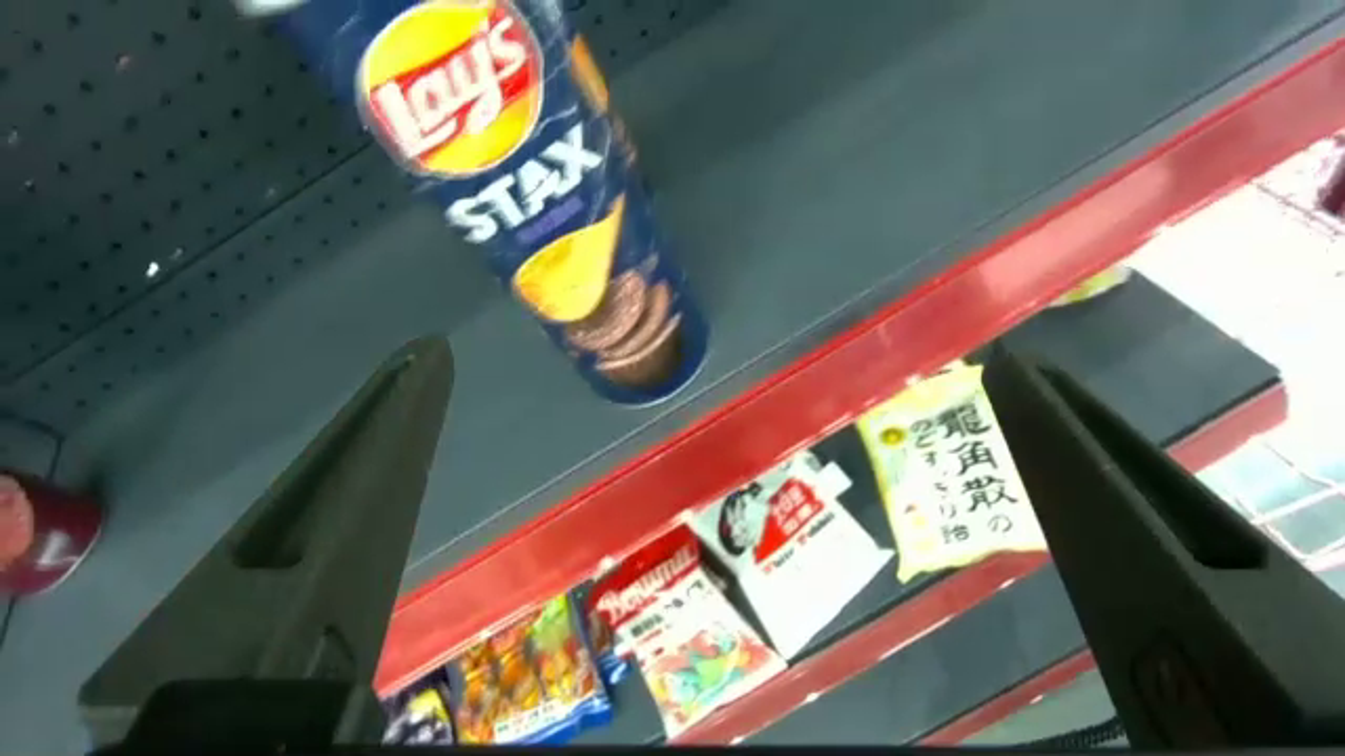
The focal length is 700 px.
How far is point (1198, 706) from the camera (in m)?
0.079
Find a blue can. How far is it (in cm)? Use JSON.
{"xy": [469, 76], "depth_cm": 18.6}
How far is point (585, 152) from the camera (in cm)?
21.7
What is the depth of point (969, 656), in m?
0.931
